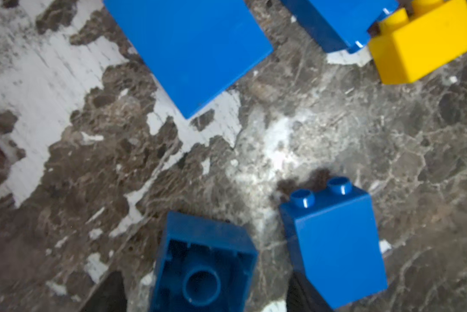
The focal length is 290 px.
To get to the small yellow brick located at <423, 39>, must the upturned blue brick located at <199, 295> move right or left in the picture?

Right

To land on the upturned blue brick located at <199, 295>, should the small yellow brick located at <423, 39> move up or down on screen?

Down

